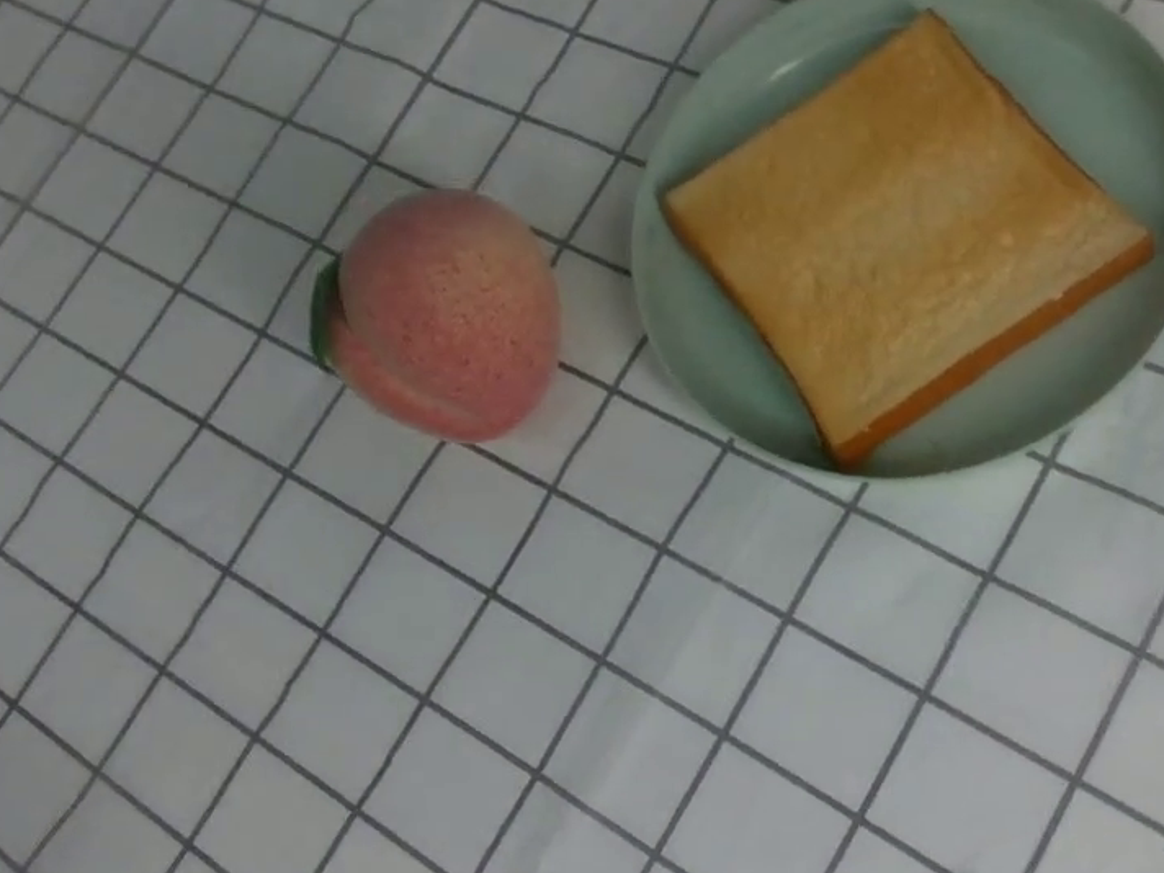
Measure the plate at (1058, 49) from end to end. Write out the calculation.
Physical size ≈ 18.6 cm
Opposite edges: (714, 425), (1121, 18)
Size in the image = sqrt((1121 - 714)^2 + (425 - 18)^2) = 576 px
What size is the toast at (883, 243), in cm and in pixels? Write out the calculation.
Physical size ≈ 11.0 cm
Opposite edges: (759, 331), (1042, 131)
Size in the image = sqrt((1042 - 759)^2 + (331 - 131)^2) = 347 px
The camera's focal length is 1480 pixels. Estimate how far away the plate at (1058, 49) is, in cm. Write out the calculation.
Depth = focal length * physical size / size in the image = 1480 * 18.6 / 576 = 47.8 cm
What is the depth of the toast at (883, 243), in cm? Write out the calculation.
Depth = focal length * physical size / size in the image = 1480 * 11.0 / 347 = 46.9 cm
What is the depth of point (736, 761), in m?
0.446
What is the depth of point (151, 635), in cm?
53.2
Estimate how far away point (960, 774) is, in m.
0.423
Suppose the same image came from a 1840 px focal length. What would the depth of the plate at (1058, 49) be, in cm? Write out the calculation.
Depth = focal length * physical size / size in the image = 1840 * 18.6 / 576 = 59.4 cm
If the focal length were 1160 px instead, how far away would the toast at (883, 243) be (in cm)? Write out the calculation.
Depth = focal length * physical size / size in the image = 1160 * 11.0 / 347 = 36.8 cm
